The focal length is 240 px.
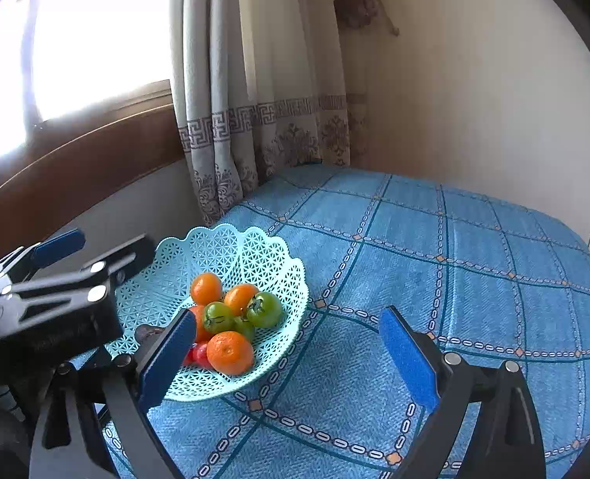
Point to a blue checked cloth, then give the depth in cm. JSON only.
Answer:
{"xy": [445, 282], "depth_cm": 25.5}

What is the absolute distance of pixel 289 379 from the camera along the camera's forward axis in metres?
0.185

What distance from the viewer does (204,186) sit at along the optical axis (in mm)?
379

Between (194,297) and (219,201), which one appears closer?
(194,297)

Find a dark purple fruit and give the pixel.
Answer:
(148, 332)

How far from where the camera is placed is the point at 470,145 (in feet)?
2.688

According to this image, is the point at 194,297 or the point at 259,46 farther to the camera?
the point at 259,46

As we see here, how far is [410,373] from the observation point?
0.075 m

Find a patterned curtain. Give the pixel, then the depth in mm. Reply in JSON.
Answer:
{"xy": [228, 142], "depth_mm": 349}

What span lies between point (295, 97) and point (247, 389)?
2.041 feet

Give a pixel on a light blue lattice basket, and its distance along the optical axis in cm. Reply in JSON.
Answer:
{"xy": [220, 250], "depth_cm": 29.1}

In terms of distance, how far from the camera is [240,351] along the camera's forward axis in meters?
0.169

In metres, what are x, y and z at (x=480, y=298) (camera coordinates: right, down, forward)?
(0.230, 0.072, 0.223)

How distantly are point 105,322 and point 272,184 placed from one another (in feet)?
1.438

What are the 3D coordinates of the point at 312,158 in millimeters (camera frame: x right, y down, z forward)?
(52, -233, 658)

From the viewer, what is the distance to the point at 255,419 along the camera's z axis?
0.155m

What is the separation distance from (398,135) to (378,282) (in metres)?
0.988

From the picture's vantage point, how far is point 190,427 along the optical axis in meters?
0.141

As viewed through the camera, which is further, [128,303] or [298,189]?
[298,189]

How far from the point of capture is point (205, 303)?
235 millimetres

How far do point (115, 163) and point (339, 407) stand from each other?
1.451ft
